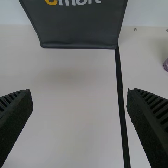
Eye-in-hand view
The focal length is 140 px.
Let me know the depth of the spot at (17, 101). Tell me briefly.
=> 0.094 m, roughly.
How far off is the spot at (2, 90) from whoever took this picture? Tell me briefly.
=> Approximately 0.476 m.
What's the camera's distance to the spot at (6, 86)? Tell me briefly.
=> Approximately 0.482 m.
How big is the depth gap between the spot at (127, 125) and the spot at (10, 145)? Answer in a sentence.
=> It's 0.335 m farther away.
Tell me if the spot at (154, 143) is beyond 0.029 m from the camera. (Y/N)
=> Y
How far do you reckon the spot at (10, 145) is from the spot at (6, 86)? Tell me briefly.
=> Approximately 0.459 m.
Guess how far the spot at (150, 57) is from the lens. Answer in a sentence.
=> The camera is 0.519 m from the spot at (150, 57).
